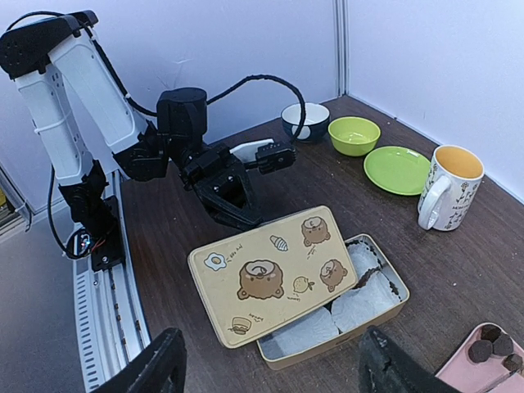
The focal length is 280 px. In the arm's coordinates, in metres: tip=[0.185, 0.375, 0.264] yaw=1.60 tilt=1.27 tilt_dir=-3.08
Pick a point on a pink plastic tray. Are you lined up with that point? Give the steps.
Pink plastic tray: at (468, 377)
Spot straight below the gripper: below the image
Offset right in the image ~ 0.219 m
Offset up in the image ~ -0.010 m (as if seen from straight overhead; perspective puts the point's pixel above the landing spot)
Image right, in the arm's axes = (cos(yaw), sin(yaw)) = (cos(1.60), sin(1.60)) = (-0.029, 1.000)
Image up, in the arm's axes = (-sin(yaw), cos(yaw)) = (-1.000, -0.029)
Move = offset right * image right + offset up * image up = 0.219 * (-0.029, 1.000) + (-0.010) * (-1.000, -0.029) = (0.004, 0.219) m
Goal = tip + move = (0.185, 0.375) + (0.004, 0.219) = (0.189, 0.594) m
Distance to move = sqrt(0.004**2 + 0.219**2) = 0.219 m
Lined up (within 0.02 m)? 0.219 >= 0.02, so no
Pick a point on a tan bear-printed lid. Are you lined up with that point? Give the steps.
Tan bear-printed lid: at (266, 276)
Spot straight below the gripper: below the image
Offset right in the image ~ -0.021 m
Offset up in the image ~ 0.126 m
Image right, in the arm's axes = (cos(yaw), sin(yaw)) = (cos(1.60), sin(1.60)) = (-0.029, 1.000)
Image up, in the arm's axes = (-sin(yaw), cos(yaw)) = (-1.000, -0.029)
Move = offset right * image right + offset up * image up = -0.021 * (-0.029, 1.000) + 0.126 * (-1.000, -0.029) = (-0.125, -0.025) m
Goal = tip + move = (0.185, 0.375) + (-0.125, -0.025) = (0.060, 0.350) m
Distance to move = sqrt((-0.125)**2 + (-0.025)**2) = 0.127 m
Lined up (within 0.02 m)? 0.127 >= 0.02, so no
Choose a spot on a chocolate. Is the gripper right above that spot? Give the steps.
Chocolate: at (481, 350)
Spot straight below the gripper: below the image
Offset right in the image ~ 0.238 m
Offset up in the image ~ 0.017 m
Image right, in the arm's axes = (cos(yaw), sin(yaw)) = (cos(1.60), sin(1.60)) = (-0.029, 1.000)
Image up, in the arm's axes = (-sin(yaw), cos(yaw)) = (-1.000, -0.029)
Move = offset right * image right + offset up * image up = 0.238 * (-0.029, 1.000) + 0.017 * (-1.000, -0.029) = (-0.024, 0.238) m
Goal = tip + move = (0.185, 0.375) + (-0.024, 0.238) = (0.161, 0.613) m
Distance to move = sqrt((-0.024)**2 + 0.238**2) = 0.239 m
Lined up (within 0.02 m)? 0.239 >= 0.02, so no
